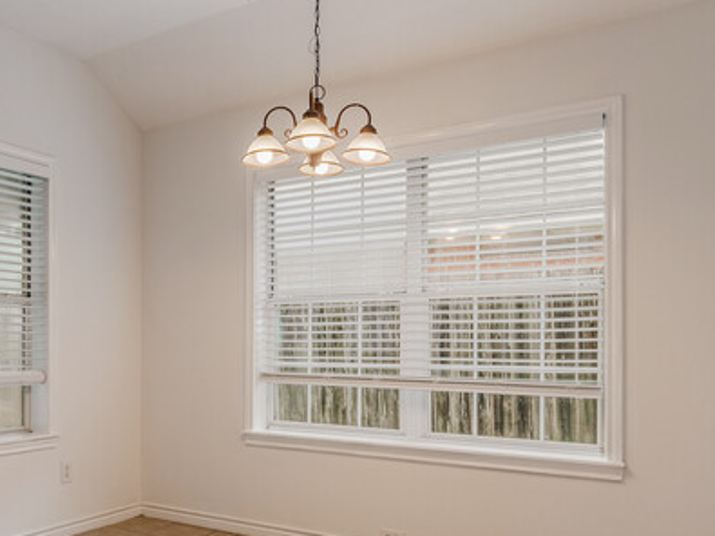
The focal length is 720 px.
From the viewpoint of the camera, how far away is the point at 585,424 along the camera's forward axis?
3.61m

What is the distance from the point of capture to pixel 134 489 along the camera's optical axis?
458 cm

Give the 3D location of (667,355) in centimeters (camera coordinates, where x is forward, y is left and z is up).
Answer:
(339, -131, -40)

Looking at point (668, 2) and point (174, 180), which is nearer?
point (668, 2)

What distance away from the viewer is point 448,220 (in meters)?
3.93

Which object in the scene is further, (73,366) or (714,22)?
(73,366)

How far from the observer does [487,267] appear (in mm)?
3818

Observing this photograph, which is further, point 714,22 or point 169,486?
point 169,486

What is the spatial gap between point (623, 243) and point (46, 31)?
3.20 m

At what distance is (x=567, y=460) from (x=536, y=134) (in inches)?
60.8

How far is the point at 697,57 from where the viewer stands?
346 cm

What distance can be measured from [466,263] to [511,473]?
1070 millimetres

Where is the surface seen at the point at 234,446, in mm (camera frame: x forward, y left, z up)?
(4331, 770, -1107)

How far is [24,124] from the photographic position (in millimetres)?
3950

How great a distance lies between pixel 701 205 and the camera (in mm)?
3390

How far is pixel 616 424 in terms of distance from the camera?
3.43 metres

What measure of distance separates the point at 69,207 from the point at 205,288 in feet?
3.17

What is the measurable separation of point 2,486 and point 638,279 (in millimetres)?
3346

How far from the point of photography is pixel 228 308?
174 inches

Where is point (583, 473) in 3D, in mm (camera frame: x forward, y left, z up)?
(3447, -1010, -955)

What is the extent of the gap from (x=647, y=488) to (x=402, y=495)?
1.15 m
